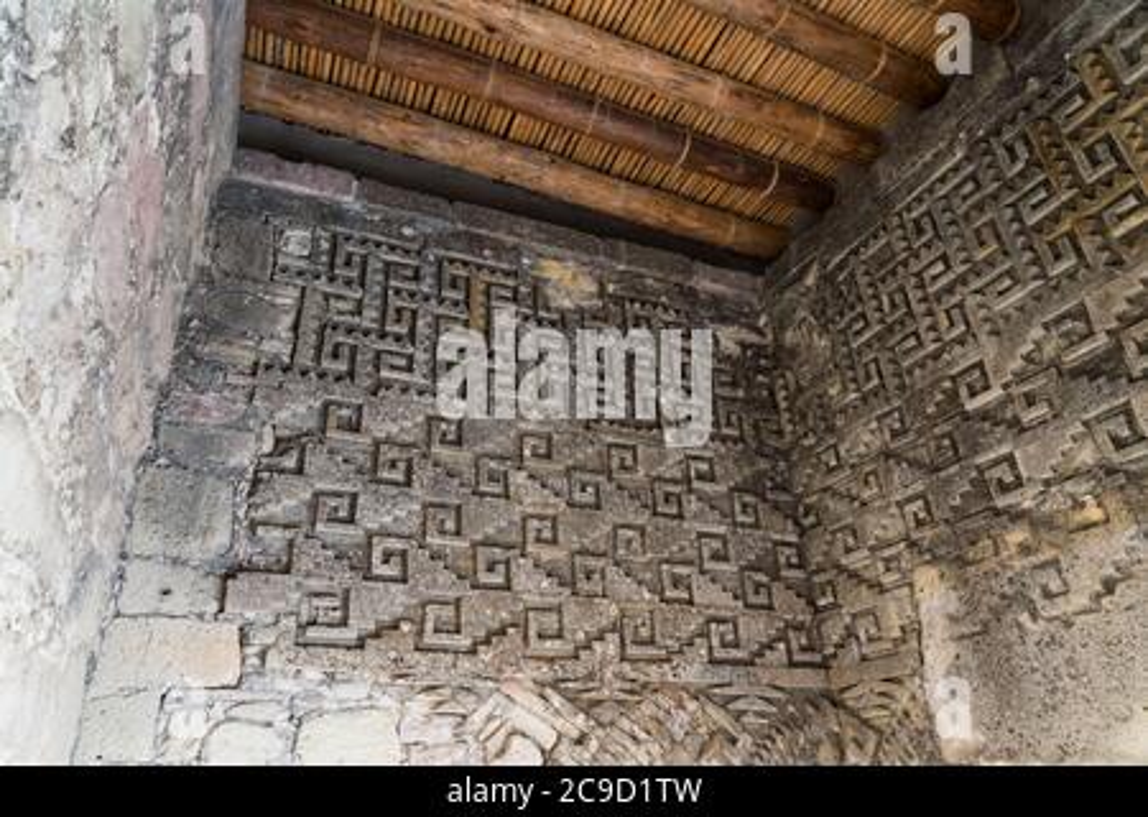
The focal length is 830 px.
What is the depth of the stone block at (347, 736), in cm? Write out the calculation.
Opposite edges: (296, 739), (398, 739)
Actual size ≈ 28.8 cm
Size in the image = 398 − 296 = 102 px
Distance from the camera = focal length × actual size / size in the image = 830 × 28.8 / 102 = 234.4 cm
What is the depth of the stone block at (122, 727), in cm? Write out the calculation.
Opposite edges: (80, 728), (158, 728)
Actual size ≈ 20.3 cm
Size in the image = 158 − 80 = 78 px
Distance from the camera = focal length × actual size / size in the image = 830 × 20.3 / 78 = 216.0 cm
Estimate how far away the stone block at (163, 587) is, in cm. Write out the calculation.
Opposite edges: (121, 586), (221, 591)
Actual size ≈ 28.1 cm
Size in the image = √((221 − 121)² + (591 − 586)²) = 100 px
Distance from the camera = focal length × actual size / size in the image = 830 × 28.1 / 100 = 233.2 cm
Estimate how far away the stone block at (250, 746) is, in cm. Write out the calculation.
Opposite edges: (203, 742), (286, 742)
Actual size ≈ 22.5 cm
Size in the image = 286 − 203 = 83 px
Distance from the camera = focal length × actual size / size in the image = 830 × 22.5 / 83 = 225.0 cm
